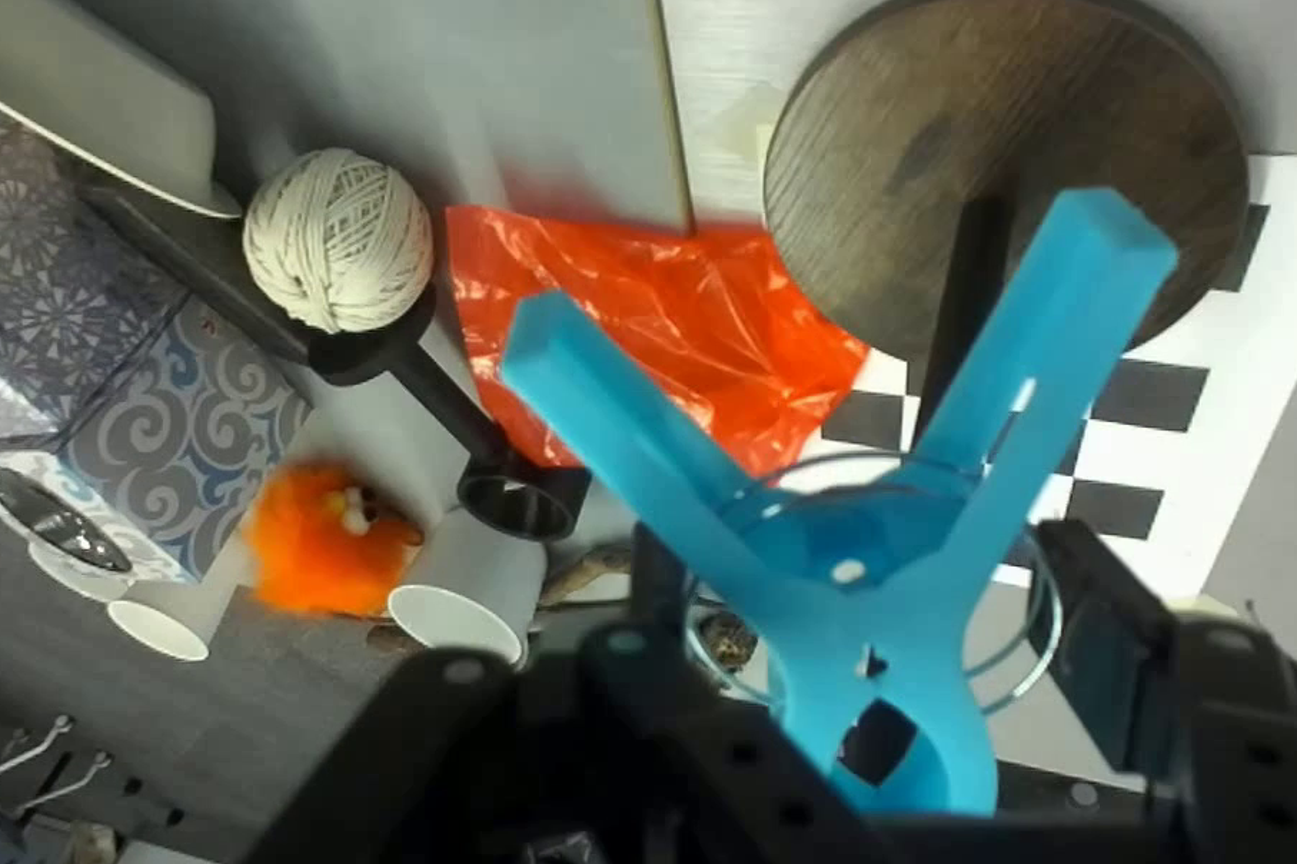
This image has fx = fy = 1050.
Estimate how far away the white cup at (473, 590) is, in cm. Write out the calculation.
True size ≈ 8.0 cm
Edges: (414, 564), (532, 616)
Size in the image = sqrt((532 - 414)^2 + (616 - 564)^2) = 129 px
Depth = focal length * true size / size in the image = 1050 * 8.0 / 129 = 65.1 cm
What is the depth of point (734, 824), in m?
0.09
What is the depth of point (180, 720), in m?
4.36
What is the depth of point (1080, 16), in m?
0.32
